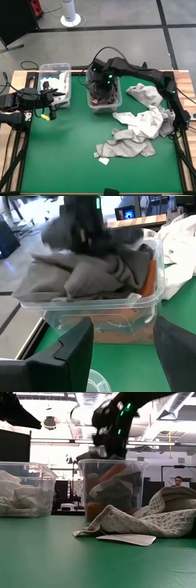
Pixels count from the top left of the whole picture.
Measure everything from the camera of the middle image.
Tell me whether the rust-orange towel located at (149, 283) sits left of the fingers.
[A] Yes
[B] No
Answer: [B]
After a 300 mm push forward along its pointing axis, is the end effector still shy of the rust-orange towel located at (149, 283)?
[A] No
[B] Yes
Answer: [A]
